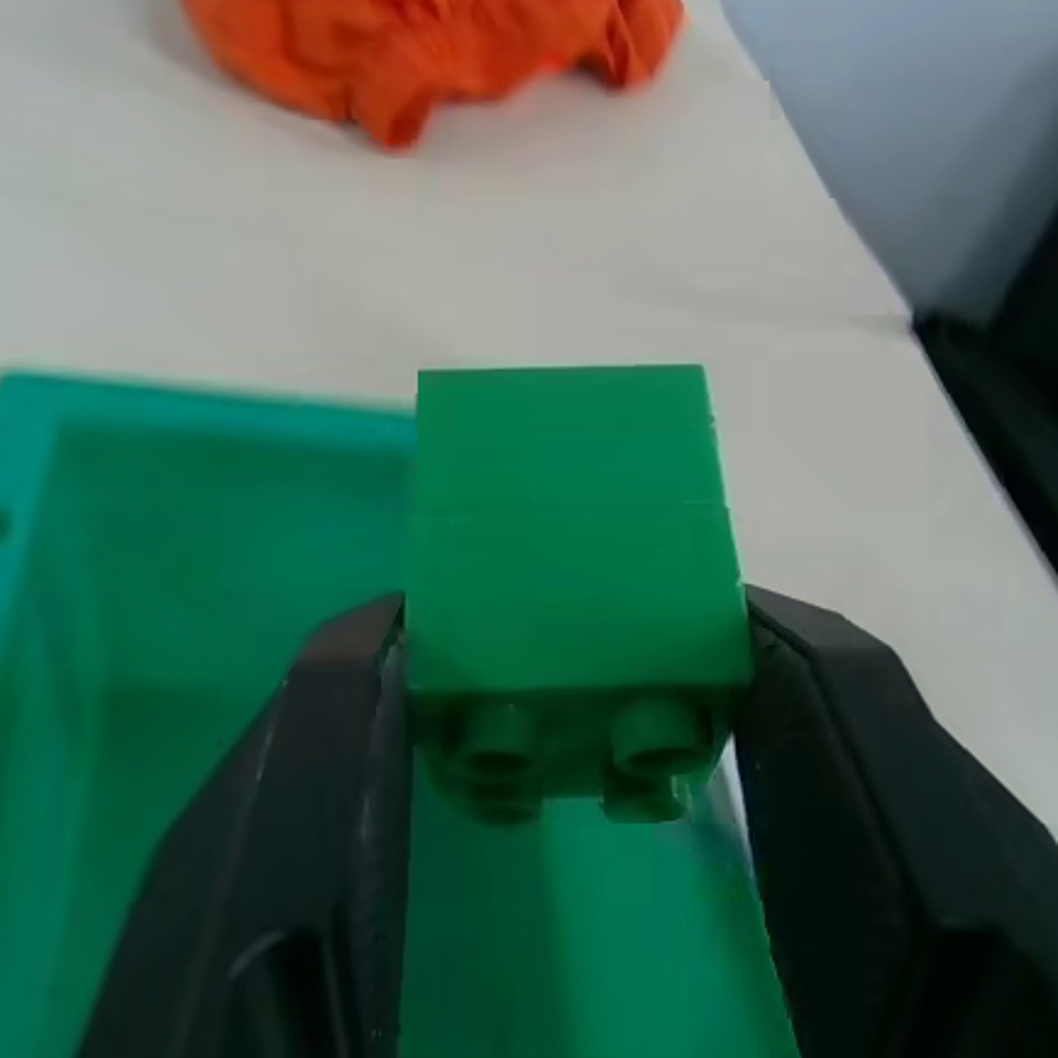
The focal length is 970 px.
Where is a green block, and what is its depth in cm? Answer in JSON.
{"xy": [575, 609], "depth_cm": 8.8}
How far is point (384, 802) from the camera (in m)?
0.07
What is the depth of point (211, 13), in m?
0.39
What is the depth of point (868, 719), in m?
0.07
